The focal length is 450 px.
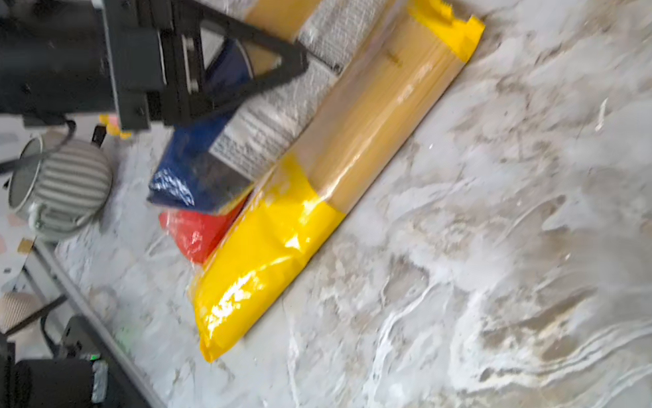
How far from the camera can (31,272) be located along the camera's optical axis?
70.3 centimetres

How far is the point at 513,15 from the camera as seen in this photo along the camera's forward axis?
0.28 metres

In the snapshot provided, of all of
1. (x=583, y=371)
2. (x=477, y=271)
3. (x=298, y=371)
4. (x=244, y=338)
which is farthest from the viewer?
(x=244, y=338)

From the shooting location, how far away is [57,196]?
0.56 meters

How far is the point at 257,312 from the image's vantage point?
0.36 metres

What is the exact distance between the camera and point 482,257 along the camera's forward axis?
0.25 m

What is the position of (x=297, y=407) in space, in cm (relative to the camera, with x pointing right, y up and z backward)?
(-1.6, -12.9, -32.1)

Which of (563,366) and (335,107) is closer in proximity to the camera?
(563,366)

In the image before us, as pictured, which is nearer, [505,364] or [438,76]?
[505,364]

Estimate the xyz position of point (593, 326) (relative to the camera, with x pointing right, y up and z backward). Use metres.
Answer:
(0.132, -0.057, -0.201)

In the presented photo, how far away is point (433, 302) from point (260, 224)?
0.474ft

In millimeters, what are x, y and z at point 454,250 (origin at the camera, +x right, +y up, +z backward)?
(80, -27, -265)

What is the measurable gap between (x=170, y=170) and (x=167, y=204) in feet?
0.07

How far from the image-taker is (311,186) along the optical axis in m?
0.33

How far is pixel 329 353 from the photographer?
31.4cm

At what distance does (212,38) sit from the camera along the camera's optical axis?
0.29 m

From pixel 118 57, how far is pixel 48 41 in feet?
0.12

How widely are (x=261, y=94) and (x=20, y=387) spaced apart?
33.5 centimetres

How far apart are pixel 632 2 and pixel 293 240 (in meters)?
0.26

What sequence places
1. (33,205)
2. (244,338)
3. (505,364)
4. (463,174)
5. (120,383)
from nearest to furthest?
(505,364) → (463,174) → (244,338) → (120,383) → (33,205)

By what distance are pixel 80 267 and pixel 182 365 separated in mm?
257

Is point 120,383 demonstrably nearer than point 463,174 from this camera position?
No

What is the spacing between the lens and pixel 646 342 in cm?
18.4
